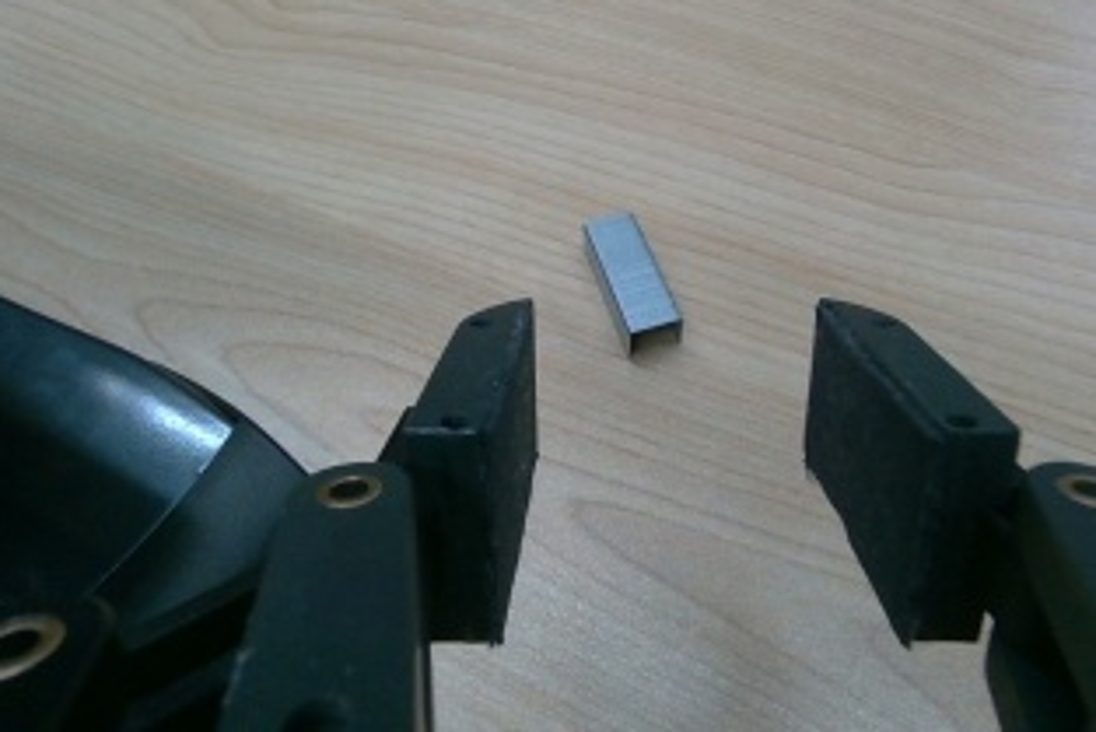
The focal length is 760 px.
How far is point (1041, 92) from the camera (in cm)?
22.9
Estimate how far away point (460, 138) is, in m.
0.22
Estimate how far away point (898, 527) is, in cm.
7.8
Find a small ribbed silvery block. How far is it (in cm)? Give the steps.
Position in the image: (632, 278)
Endpoints: (602, 292), (657, 270)
Span in the image = sqrt((657 - 602)^2 + (292 - 270)^2) = 59 px
True span ≈ 1.4 cm
Distance from the camera = focal length * true span / span in the image = 760 * 1.4 / 59 = 18.0 cm
